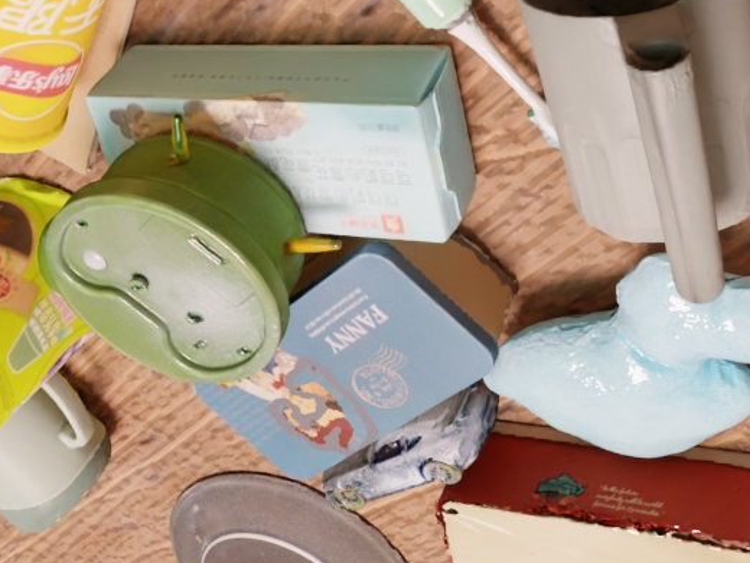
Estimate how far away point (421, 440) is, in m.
0.680
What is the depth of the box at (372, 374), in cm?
66.5
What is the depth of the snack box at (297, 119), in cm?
61.7
